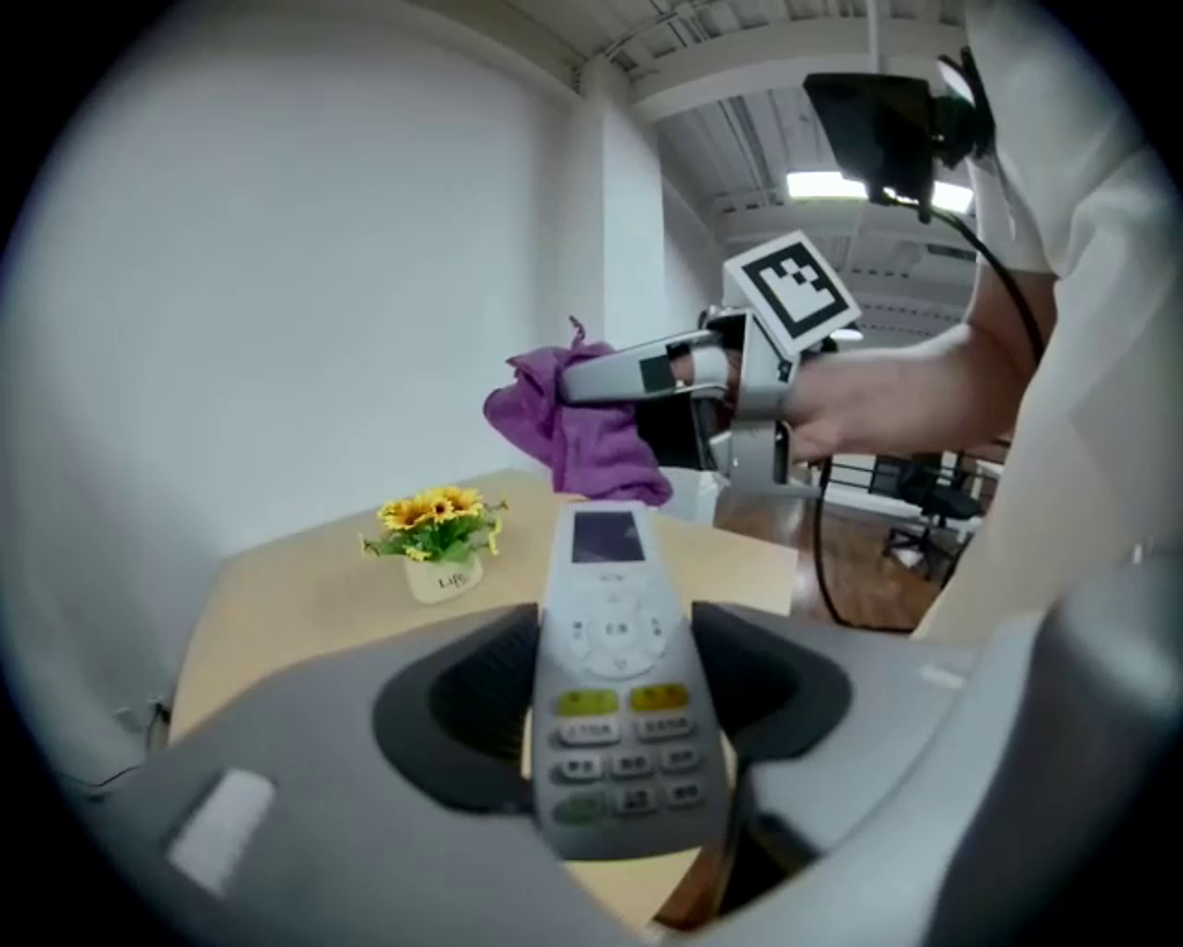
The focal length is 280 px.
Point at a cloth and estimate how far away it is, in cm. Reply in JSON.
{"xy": [594, 452], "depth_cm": 16.9}
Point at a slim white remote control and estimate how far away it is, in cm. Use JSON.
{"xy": [618, 596], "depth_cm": 11.0}
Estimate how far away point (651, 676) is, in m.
0.084
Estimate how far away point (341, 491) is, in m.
0.607
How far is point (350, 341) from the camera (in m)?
0.563
